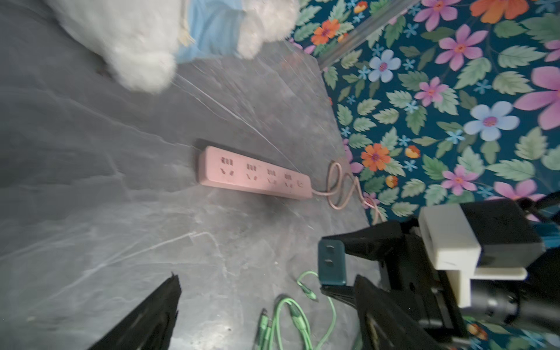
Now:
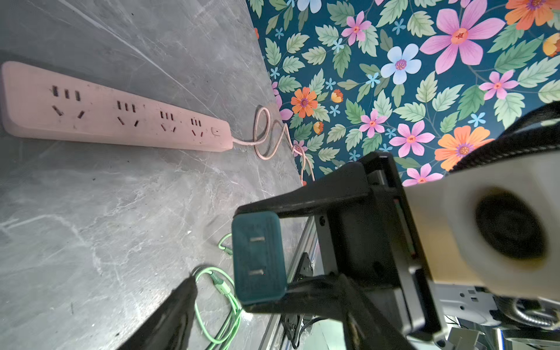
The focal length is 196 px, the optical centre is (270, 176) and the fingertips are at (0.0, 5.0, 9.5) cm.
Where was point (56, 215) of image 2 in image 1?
[210, 233]
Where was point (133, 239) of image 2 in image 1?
[243, 259]
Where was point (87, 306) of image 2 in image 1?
[217, 300]
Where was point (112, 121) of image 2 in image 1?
[244, 177]
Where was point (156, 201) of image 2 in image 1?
[257, 233]
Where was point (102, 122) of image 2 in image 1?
[240, 177]
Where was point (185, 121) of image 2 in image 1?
[281, 176]
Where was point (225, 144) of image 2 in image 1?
[306, 193]
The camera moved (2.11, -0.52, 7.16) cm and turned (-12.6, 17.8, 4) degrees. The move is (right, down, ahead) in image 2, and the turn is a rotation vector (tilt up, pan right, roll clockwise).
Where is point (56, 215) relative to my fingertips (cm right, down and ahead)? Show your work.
In image 1: (210, 233)
Lens distortion: small
Without the rotation = (210, 233) rotated by (12.6, -17.8, -4) degrees = (142, 200)
Disparity in x = 142 - 56 = 86 px
Pixels from centre = 142 - 270 = -128 px
Depth = (focal length · move right - pixels from centre · move ahead) / disparity = (196 · 2.11 - (-128) · 7.16) / 86 = (413.56 - (-916.48)) / 86 = 1330.04 / 86 = 15.5 cm
Right of the camera ≈ -17.1 cm
Down from the camera ≈ 2.9 cm
Offset = (right, down, depth) - fingertips = (-17.1, 2.9, 15.5) - (0.0, 5.0, 9.5) = (-17.1, -2.1, 6.0) cm
Would the fingertips close on that exact spot? no
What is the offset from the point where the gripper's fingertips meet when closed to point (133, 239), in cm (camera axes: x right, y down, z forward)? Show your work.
In image 1: (243, 259)
Lens distortion: small
Without the rotation = (243, 259) rotated by (12.6, -17.8, -4) degrees = (185, 220)
Disparity in x = 185 - 133 = 52 px
Pixels from centre = 185 - 270 = -85 px
Depth = (focal length · move right - pixels from centre · move ahead) / disparity = (196 · 2.11 - (-85) · 7.16) / 52 = (413.56 - (-608.6)) / 52 = 1022.16 / 52 = 19.7 cm
Right of the camera ≈ -13.9 cm
Down from the camera ≈ 5.9 cm
Offset = (right, down, depth) - fingertips = (-13.9, 5.9, 19.7) - (0.0, 5.0, 9.5) = (-13.9, 0.9, 10.2) cm
Would the fingertips close on that exact spot? no
